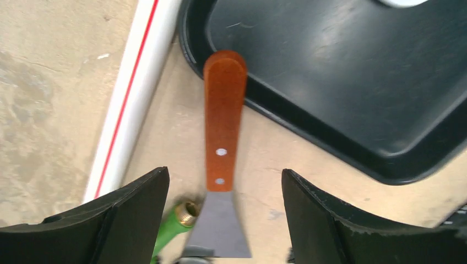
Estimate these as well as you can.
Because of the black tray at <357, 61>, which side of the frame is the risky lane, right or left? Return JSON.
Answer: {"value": "right"}
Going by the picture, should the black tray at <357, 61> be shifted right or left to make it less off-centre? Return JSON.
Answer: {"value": "left"}
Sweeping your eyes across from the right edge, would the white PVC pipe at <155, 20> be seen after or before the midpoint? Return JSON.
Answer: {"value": "after"}
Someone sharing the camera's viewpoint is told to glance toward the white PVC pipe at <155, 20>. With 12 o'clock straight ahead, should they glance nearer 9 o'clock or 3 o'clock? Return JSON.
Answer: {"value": "9 o'clock"}
